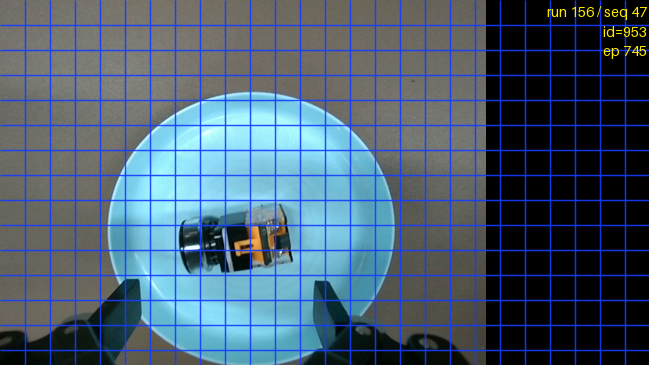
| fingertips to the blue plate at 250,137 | 99 mm |
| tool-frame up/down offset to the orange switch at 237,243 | up by 27 mm |
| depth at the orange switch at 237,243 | 173 mm |
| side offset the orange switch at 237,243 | right by 6 mm |
